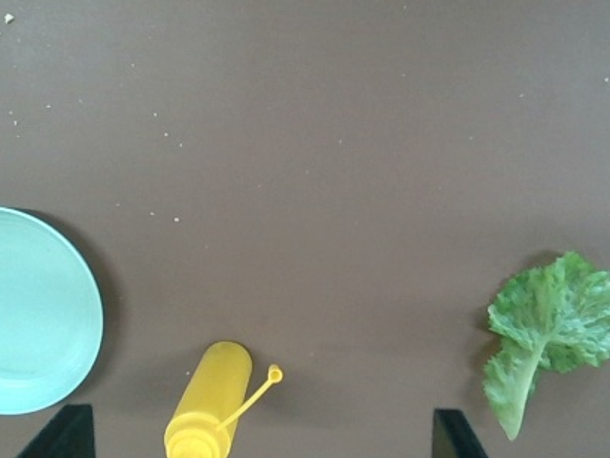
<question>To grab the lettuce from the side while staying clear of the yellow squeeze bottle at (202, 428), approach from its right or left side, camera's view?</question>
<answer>Right</answer>
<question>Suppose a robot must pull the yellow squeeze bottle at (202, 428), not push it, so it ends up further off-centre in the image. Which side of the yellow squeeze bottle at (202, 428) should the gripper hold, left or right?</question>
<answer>Left</answer>
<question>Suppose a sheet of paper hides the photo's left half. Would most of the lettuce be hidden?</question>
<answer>No</answer>
